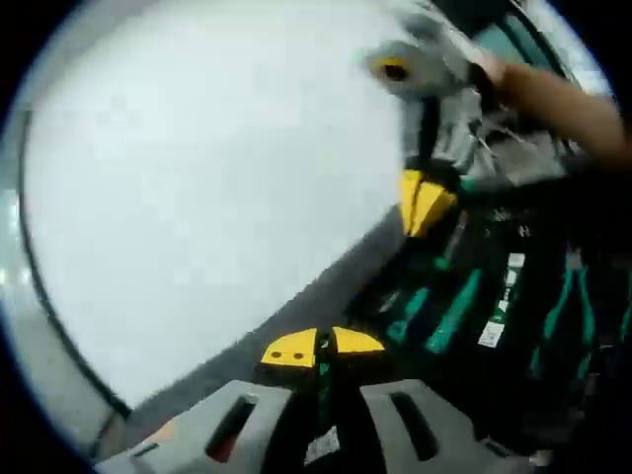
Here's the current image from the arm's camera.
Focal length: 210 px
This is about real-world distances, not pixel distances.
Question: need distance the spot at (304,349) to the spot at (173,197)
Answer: approximately 477 mm

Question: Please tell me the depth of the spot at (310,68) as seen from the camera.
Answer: approximately 496 mm

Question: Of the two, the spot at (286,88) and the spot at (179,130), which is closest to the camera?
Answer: the spot at (179,130)

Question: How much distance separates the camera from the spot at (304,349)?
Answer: approximately 84 mm

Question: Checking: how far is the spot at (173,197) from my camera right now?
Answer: approximately 394 mm

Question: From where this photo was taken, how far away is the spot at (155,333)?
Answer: approximately 372 mm

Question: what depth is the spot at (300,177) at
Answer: approximately 502 mm

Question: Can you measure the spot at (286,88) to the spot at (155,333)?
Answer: approximately 752 mm

